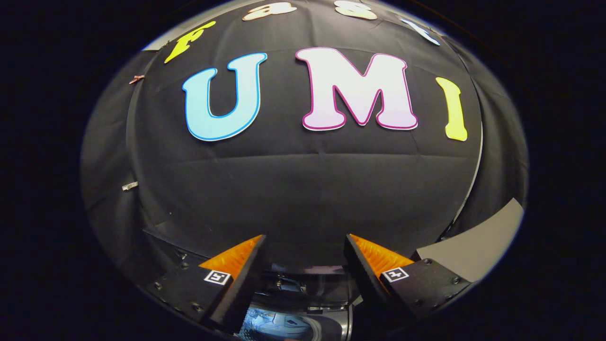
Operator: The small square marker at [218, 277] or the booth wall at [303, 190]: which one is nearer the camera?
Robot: The nearer one is the small square marker.
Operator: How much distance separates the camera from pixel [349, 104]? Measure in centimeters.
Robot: 36.0 centimeters from the camera.
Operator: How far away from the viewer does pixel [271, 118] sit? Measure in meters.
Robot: 0.378 meters, roughly.
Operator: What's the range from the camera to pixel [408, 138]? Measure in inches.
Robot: The camera is 15.1 inches from pixel [408, 138].
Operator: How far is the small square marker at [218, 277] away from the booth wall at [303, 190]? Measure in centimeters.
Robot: My estimate is 38.8 centimeters.
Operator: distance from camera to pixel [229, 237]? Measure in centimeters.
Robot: It's 53.2 centimeters away.
